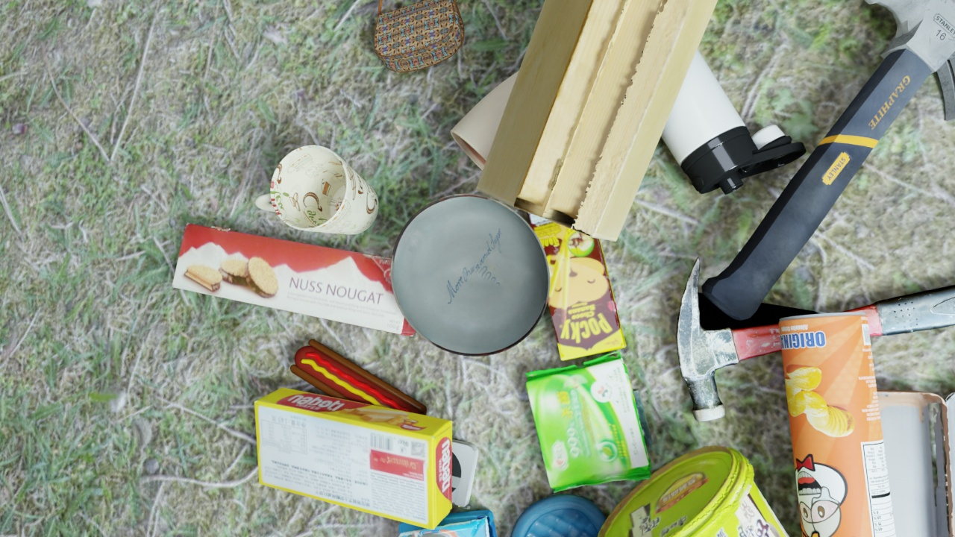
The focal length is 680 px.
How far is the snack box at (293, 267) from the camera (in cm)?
71.5
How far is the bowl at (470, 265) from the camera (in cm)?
64.8
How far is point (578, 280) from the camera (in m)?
0.632
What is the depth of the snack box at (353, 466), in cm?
65.3
